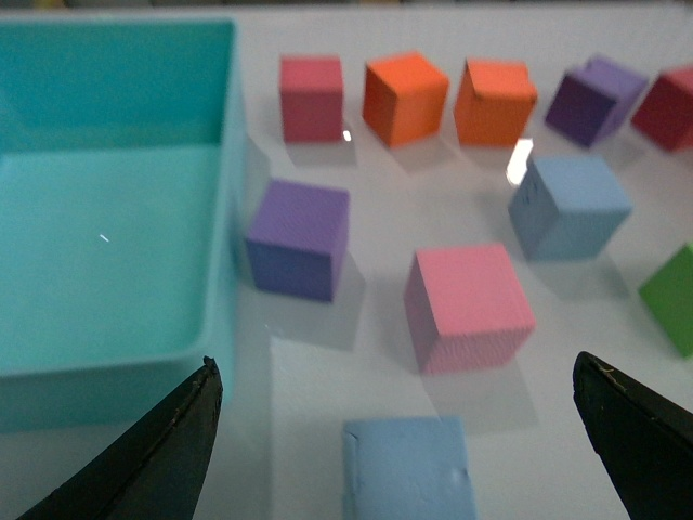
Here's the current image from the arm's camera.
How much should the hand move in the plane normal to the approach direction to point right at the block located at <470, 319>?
Right 2.4 in and down 3.1 in
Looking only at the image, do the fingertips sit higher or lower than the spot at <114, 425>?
Higher
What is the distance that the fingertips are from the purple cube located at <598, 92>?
17.0 in
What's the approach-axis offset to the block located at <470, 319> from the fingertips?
4.7 in
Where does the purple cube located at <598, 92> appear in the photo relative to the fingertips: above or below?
Above
